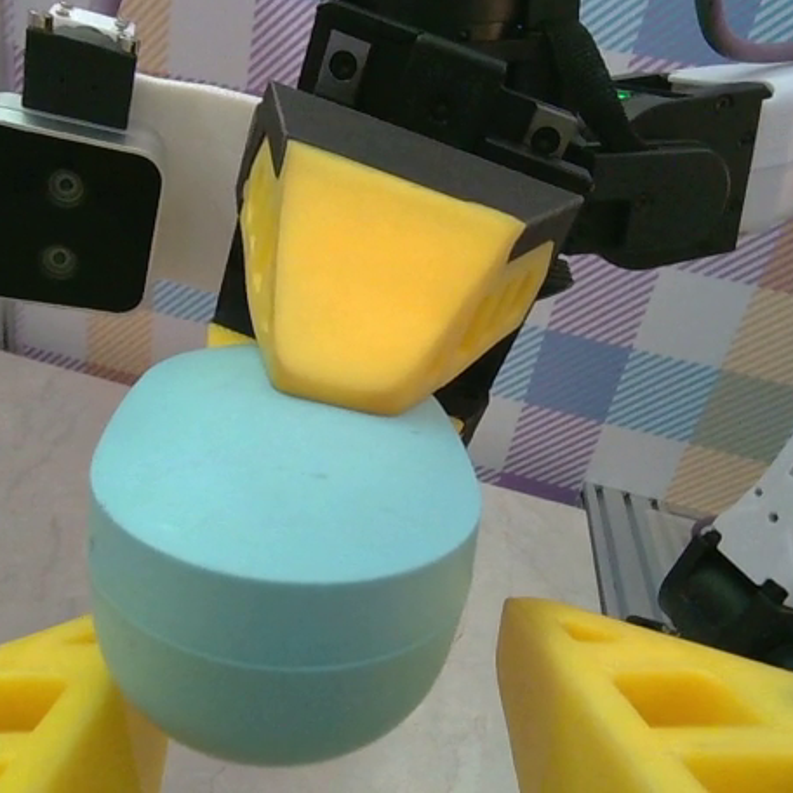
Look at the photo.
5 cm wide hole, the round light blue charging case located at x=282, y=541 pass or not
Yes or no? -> Yes
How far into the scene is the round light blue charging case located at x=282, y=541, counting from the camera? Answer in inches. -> Approximately 2.1 in
